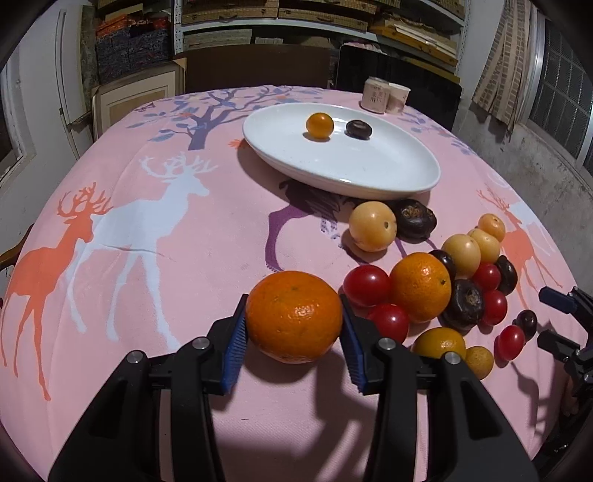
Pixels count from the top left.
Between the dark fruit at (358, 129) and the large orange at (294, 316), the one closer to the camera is the large orange.
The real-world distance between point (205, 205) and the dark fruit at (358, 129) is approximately 0.252 metres.
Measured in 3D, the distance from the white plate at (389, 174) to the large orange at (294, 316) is 0.234 metres.
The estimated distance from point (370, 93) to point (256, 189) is 0.448 metres.
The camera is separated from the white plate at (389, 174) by 0.255 metres.
